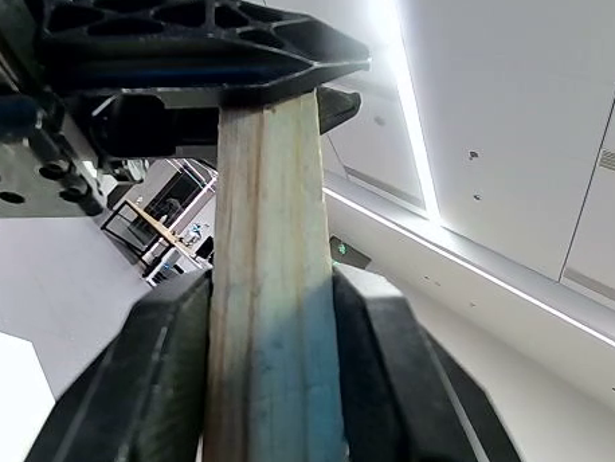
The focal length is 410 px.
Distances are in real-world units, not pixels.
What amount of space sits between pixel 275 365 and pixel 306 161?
5.4 cm

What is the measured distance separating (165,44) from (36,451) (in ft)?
0.317

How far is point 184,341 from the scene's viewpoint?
0.239ft

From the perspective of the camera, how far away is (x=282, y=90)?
0.377 ft

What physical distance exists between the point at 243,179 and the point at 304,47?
4.5cm

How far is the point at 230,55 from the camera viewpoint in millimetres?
111

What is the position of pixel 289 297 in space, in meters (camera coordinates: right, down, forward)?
(-0.004, 0.015, 0.093)

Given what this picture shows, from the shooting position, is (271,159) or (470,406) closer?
(470,406)

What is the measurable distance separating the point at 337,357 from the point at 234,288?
0.091 feet

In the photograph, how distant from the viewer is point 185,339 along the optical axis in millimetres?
74

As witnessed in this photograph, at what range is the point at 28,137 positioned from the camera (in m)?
0.104

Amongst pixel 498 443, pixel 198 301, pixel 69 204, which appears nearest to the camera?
pixel 498 443

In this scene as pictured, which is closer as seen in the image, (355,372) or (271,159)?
(355,372)

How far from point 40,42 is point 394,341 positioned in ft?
0.380

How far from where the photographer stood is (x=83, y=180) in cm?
12.7

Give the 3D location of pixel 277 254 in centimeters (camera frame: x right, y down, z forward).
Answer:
(-0.7, 0.6, 9.8)

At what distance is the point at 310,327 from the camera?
0.089m

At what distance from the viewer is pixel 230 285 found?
0.093 meters

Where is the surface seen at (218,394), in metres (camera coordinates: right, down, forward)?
(-0.018, 0.033, 0.082)

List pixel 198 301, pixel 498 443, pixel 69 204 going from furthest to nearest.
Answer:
1. pixel 69 204
2. pixel 198 301
3. pixel 498 443

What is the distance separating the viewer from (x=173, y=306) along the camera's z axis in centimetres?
7.3
